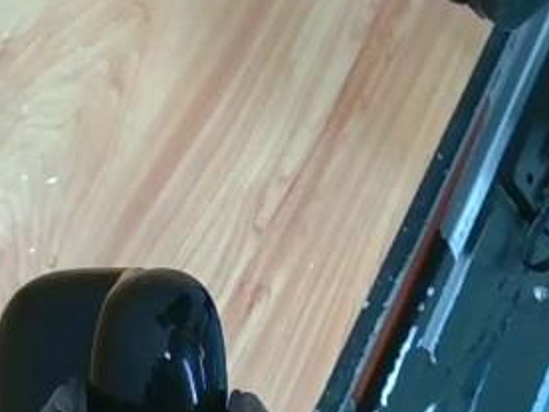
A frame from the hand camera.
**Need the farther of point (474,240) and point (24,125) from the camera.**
point (474,240)

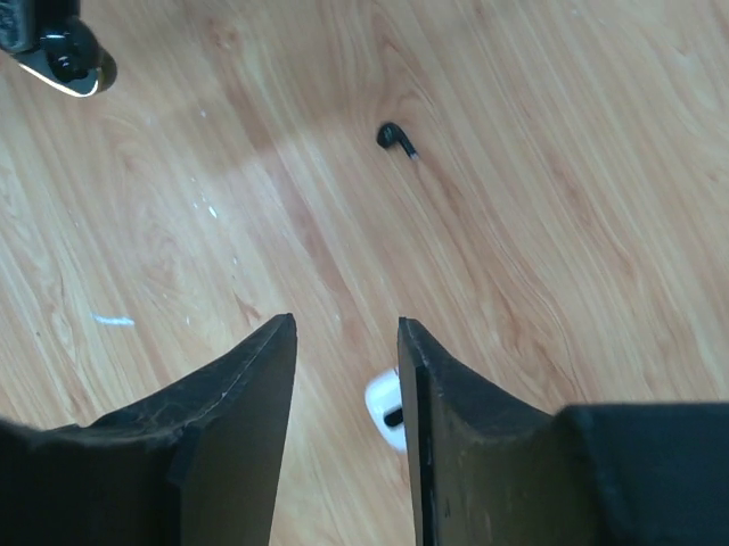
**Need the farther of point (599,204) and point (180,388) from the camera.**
point (599,204)

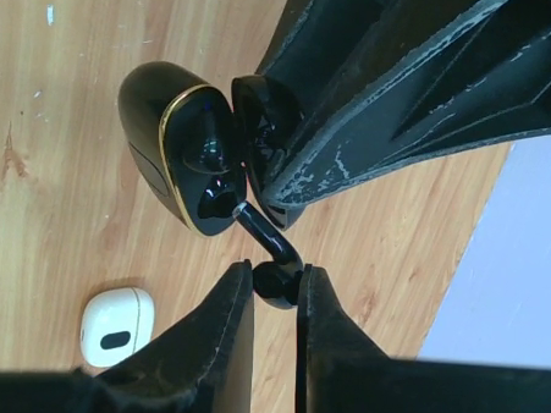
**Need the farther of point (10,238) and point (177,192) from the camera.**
point (10,238)

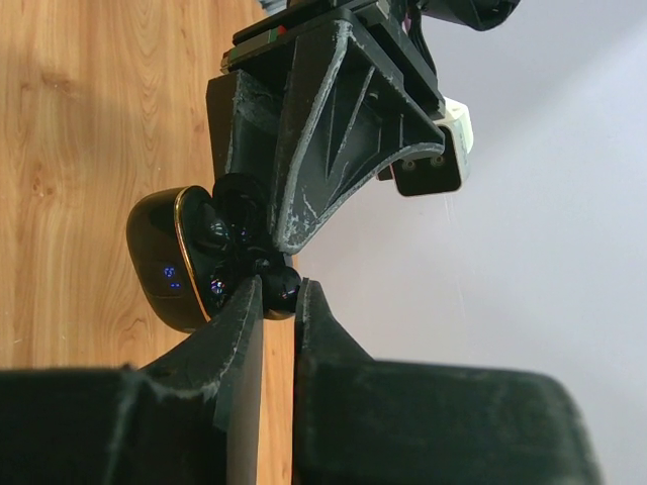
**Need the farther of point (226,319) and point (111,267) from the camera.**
point (111,267)

